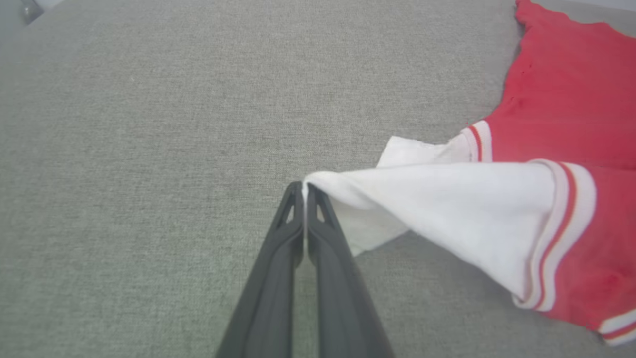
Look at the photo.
depth from camera for pixel column 212, row 6 Answer: About 26.6 centimeters.
Could you estimate how far pixel column 154, row 139 is from the camera? Answer: About 16.4 centimeters.
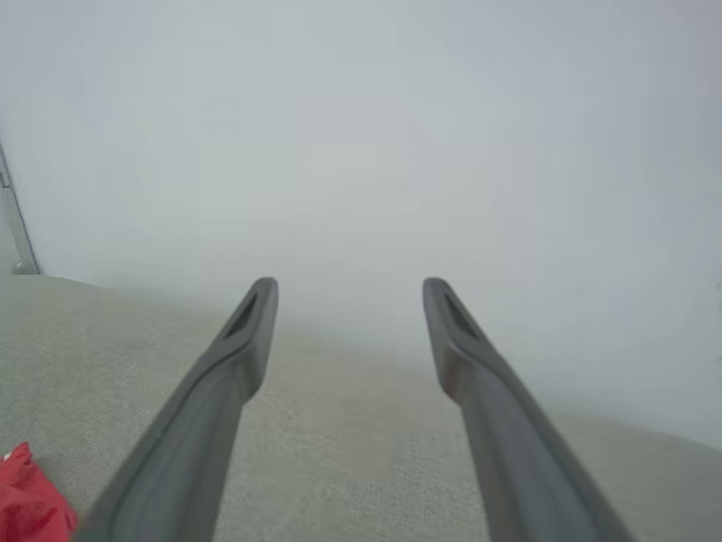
depth from camera for pixel column 596, row 346 Answer: About 53.4 centimeters.
Could you estimate how far pixel column 411, row 166 is from the camera? Answer: About 52.8 centimeters.
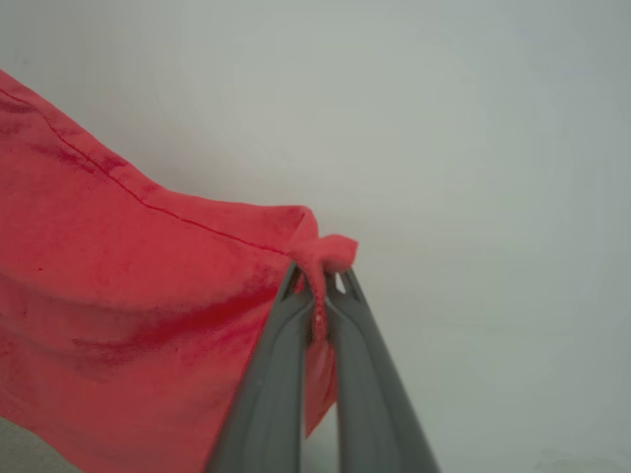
depth from camera for pixel column 597, row 110 Answer: About 24.6 centimeters.
Could you estimate how far pixel column 500, row 97 is from the camera? Answer: About 26.2 centimeters.
